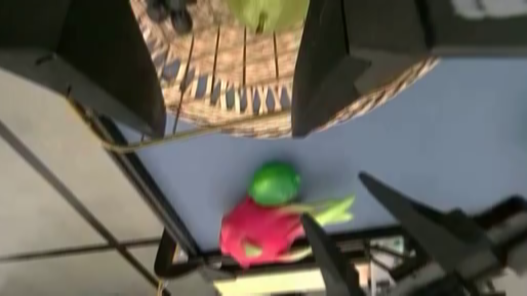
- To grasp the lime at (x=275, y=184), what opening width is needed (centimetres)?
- 6.1 centimeters
